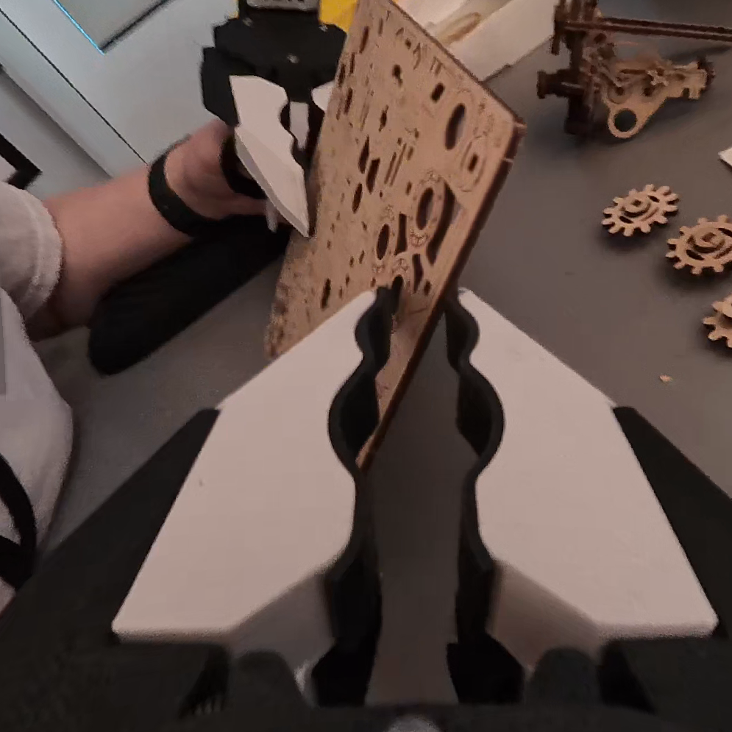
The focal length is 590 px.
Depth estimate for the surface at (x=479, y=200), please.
12 centimetres.

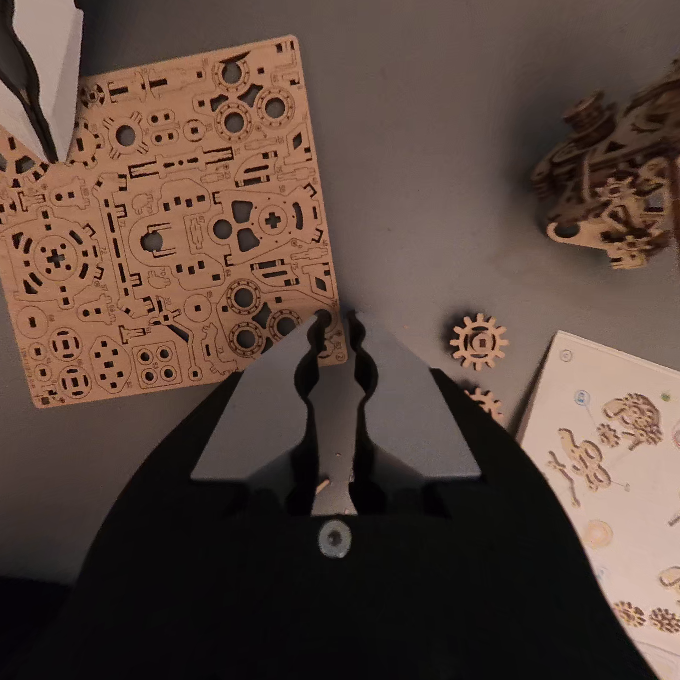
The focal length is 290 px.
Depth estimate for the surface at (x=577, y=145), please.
12 centimetres.

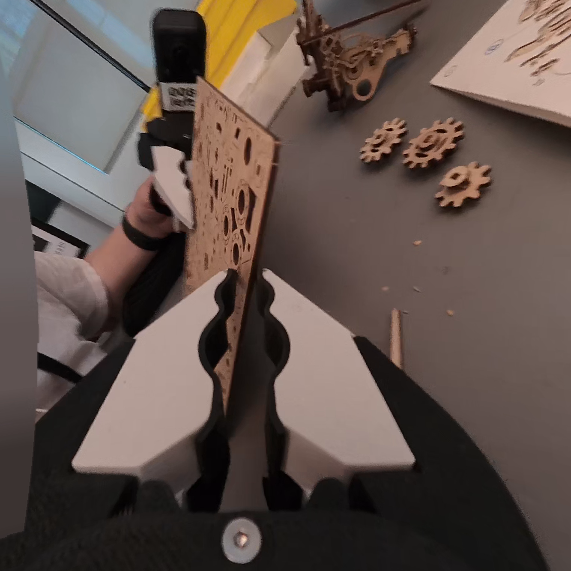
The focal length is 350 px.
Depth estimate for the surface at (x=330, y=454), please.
7 centimetres.

